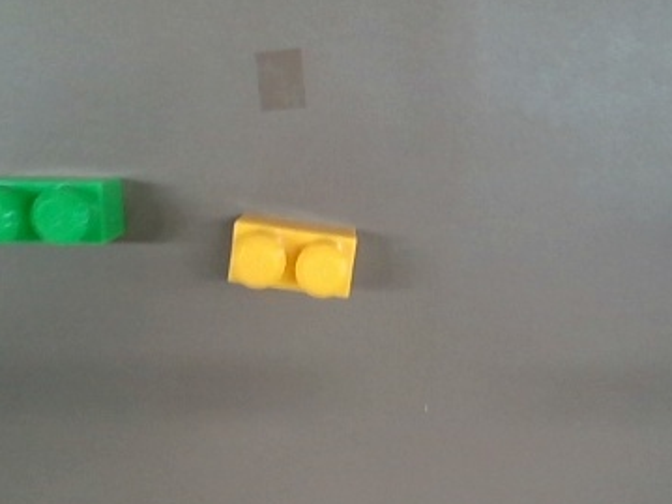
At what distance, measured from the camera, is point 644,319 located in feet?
1.362

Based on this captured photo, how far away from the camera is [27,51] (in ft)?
1.266

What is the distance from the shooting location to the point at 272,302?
16.11 inches

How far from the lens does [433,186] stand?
0.401 meters

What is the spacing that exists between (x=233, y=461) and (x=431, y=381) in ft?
0.418

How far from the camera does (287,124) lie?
39.5 centimetres

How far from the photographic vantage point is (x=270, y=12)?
38.5cm

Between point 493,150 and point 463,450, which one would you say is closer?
point 493,150

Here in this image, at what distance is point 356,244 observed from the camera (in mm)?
405

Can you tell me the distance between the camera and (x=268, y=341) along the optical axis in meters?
0.413

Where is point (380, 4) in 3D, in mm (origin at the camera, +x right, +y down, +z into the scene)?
(23, -126, 385)

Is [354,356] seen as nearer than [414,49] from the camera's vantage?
No

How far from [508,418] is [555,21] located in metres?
0.223

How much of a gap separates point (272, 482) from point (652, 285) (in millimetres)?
252

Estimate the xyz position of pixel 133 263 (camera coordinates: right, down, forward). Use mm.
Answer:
(-111, 7, 404)

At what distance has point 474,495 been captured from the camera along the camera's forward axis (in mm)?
431

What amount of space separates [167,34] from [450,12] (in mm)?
146

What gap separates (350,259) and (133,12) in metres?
0.167

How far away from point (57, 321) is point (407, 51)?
0.241 meters

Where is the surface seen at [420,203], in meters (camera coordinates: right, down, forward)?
(0.046, -0.026, 0.402)

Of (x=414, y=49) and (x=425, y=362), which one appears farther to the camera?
(x=425, y=362)
